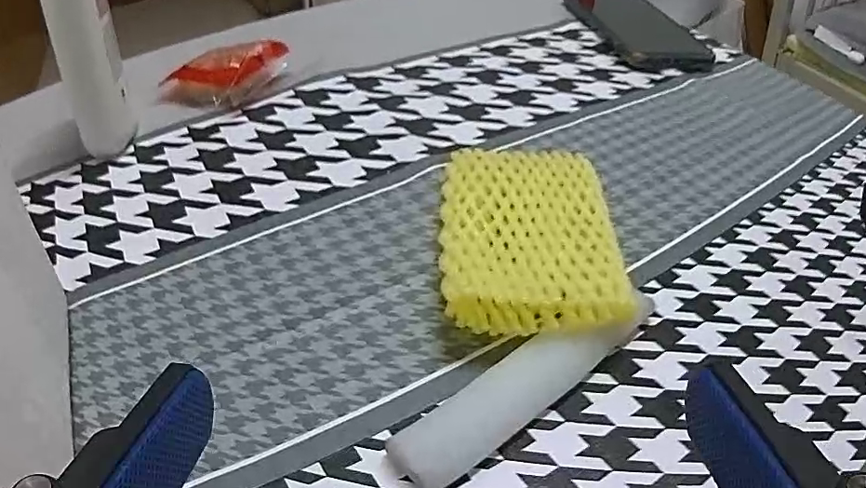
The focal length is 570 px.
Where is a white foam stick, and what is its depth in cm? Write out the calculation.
Position in the image: (527, 381)
Endpoints: (504, 358), (542, 412)
Apparent span = √((542 - 504)² + (412 - 358)²) = 66 px
Real span ≈ 2.1 cm
Distance from the camera = focal length · real span / apparent span = 570 · 2.1 / 66 = 18.1 cm
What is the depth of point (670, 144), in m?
0.31
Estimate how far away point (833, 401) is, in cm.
16.8
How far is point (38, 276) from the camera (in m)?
0.18
